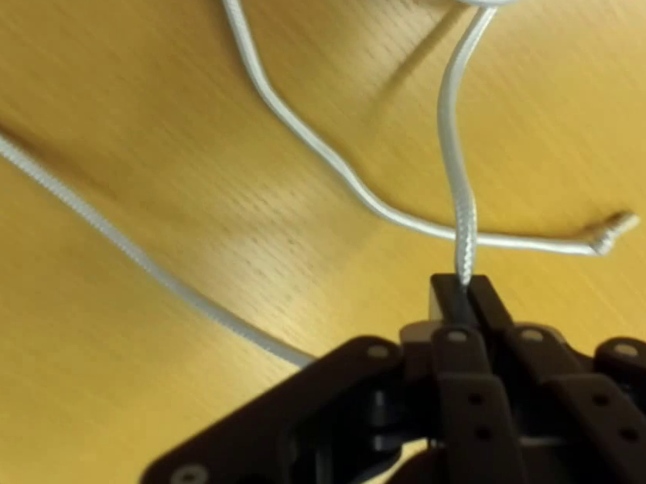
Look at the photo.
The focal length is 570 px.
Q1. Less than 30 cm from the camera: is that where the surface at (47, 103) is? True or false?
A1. true

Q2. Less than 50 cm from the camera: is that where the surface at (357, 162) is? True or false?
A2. true

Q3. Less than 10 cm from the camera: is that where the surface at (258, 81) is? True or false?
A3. false

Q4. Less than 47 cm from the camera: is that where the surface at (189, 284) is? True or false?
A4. true

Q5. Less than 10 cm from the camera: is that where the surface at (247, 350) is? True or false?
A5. false

